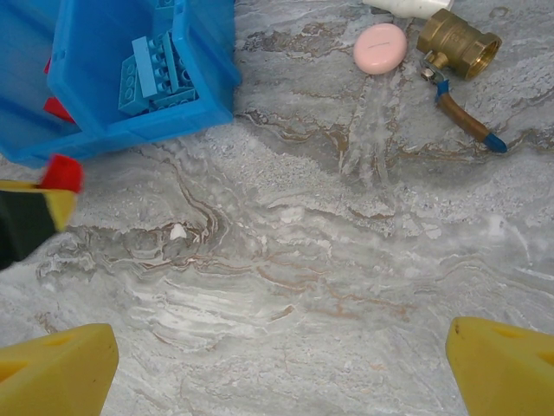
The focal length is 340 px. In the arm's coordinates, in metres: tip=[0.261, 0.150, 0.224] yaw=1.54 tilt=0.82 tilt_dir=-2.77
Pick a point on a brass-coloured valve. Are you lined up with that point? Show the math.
Brass-coloured valve: at (453, 43)
Spot straight below the gripper: (379, 317)
Gap right in the image ≈ 0.086 m
Gap up in the image ≈ 0.214 m
Image right, in the arm's axes = (cos(yaw), sin(yaw)) = (cos(1.54), sin(1.54)) = (0.031, 1.000)
Image up, in the arm's axes = (-sin(yaw), cos(yaw)) = (-1.000, 0.031)
Move = gap right · image right + gap up · image up = 0.086 · (0.031, 1.000) + 0.214 · (-1.000, 0.031) = (-0.211, 0.093) m
New position = tip + move = (0.261, 0.150) + (-0.211, 0.093) = (0.050, 0.243) m
Distance to move = √((-0.211)² + 0.093²) = 0.231 m
Lined up (within 0.02 m)? 0.231 ≥ 0.02, so no
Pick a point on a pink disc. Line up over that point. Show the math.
Pink disc: at (382, 47)
Spot straight below the gripper: (379, 317)
Gap right in the image ≈ 0.031 m
Gap up in the image ≈ 0.239 m
Image right, in the arm's axes = (cos(yaw), sin(yaw)) = (cos(1.54), sin(1.54)) = (0.031, 1.000)
Image up, in the arm's axes = (-sin(yaw), cos(yaw)) = (-1.000, 0.031)
Move = gap right · image right + gap up · image up = 0.031 · (0.031, 1.000) + 0.239 · (-1.000, 0.031) = (-0.238, 0.038) m
New position = tip + move = (0.261, 0.150) + (-0.238, 0.038) = (0.023, 0.188) m
Distance to move = √((-0.238)² + 0.038²) = 0.241 m
Lined up to begin with (within 0.02 m)? 0.241 ≥ 0.02, so no
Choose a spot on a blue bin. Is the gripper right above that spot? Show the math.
Blue bin: at (89, 47)
Spot straight below the gripper: (379, 317)
Gap right in the image ≈ -0.258 m
Gap up in the image ≈ 0.281 m
Image right, in the arm's axes = (cos(yaw), sin(yaw)) = (cos(1.54), sin(1.54)) = (0.031, 1.000)
Image up, in the arm's axes = (-sin(yaw), cos(yaw)) = (-1.000, 0.031)
Move = gap right · image right + gap up · image up = -0.258 · (0.031, 1.000) + 0.281 · (-1.000, 0.031) = (-0.289, -0.249) m
New position = tip + move = (0.261, 0.150) + (-0.289, -0.249) = (-0.028, -0.099) m
Distance to move = √((-0.289)² + (-0.249)²) = 0.381 m
Lined up (within 0.02 m)? 0.381 ≥ 0.02, so no
